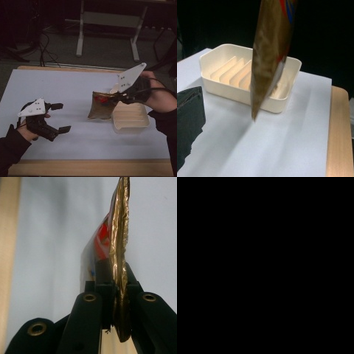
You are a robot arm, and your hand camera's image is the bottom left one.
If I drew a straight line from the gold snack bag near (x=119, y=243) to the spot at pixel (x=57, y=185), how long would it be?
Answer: Approximately 39.2 cm.
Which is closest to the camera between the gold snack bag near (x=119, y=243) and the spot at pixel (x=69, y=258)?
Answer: The closer one is the gold snack bag near (x=119, y=243).
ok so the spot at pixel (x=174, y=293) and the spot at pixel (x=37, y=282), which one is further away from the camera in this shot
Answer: The farther one is the spot at pixel (x=174, y=293).
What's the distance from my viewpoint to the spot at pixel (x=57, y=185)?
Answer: It's 41.2 cm away.
